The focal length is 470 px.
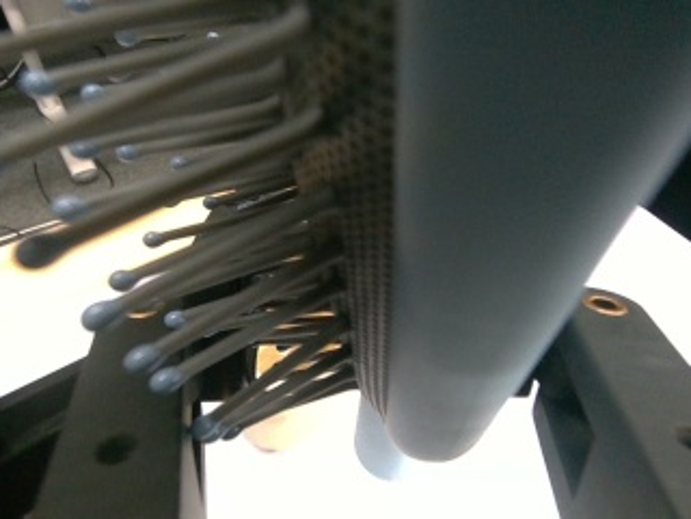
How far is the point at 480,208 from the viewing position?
46 mm

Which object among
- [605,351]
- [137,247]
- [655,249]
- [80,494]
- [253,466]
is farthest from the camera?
[655,249]

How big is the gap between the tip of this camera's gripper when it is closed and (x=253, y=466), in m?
0.24

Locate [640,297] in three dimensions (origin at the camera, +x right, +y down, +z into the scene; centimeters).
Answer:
(26.6, 3.4, 43.2)

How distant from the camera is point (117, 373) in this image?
2.55 inches

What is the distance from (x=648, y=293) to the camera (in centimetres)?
43.6

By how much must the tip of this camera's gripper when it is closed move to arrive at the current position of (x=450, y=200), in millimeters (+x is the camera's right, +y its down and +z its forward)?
(10, -1, -61)

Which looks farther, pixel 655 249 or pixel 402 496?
pixel 655 249

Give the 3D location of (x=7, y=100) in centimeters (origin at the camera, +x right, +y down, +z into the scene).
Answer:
(-108.4, -50.9, 144.8)

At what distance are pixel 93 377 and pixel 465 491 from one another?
0.30m

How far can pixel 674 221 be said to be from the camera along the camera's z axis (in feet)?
1.70

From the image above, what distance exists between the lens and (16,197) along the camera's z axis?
1227 millimetres

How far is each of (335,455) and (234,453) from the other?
0.07 metres

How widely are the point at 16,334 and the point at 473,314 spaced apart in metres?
0.37

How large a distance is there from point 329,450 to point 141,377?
0.27 meters

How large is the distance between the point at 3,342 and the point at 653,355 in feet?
1.25

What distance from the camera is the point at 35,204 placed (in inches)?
48.10

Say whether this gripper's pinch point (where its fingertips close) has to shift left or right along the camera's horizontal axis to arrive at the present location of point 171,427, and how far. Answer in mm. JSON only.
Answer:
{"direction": "left", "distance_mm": 22}

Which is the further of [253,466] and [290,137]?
[253,466]

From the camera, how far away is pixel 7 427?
63mm

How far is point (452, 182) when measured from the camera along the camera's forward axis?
0.149ft

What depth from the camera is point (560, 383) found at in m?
0.08

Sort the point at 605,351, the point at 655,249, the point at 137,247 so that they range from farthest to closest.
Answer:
the point at 655,249 → the point at 137,247 → the point at 605,351

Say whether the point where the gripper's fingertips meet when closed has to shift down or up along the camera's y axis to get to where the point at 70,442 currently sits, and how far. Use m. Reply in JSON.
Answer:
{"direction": "down", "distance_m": 0.026}

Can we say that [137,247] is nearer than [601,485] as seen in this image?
No

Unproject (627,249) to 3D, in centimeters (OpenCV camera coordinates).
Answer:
(27.5, -0.9, 46.8)
